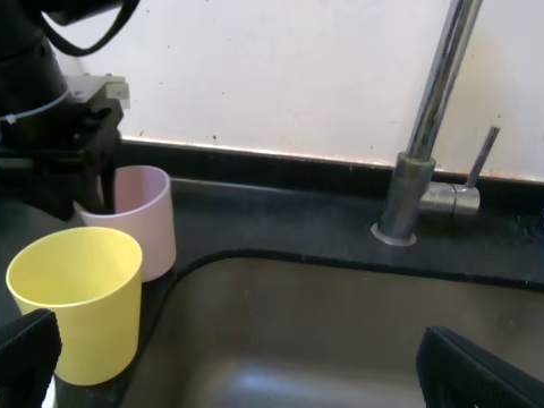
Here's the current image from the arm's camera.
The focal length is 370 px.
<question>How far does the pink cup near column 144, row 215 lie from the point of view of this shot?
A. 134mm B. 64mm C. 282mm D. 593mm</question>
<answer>C.</answer>
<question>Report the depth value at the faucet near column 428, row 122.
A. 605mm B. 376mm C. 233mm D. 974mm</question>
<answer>B.</answer>
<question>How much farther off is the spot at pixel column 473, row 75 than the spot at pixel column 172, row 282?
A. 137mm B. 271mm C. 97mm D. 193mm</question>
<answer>A.</answer>
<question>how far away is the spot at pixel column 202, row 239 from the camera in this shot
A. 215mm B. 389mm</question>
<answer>B.</answer>
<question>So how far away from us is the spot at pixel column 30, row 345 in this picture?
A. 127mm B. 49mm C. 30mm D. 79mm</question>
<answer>D.</answer>
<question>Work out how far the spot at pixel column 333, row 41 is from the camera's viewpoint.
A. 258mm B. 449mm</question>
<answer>B.</answer>
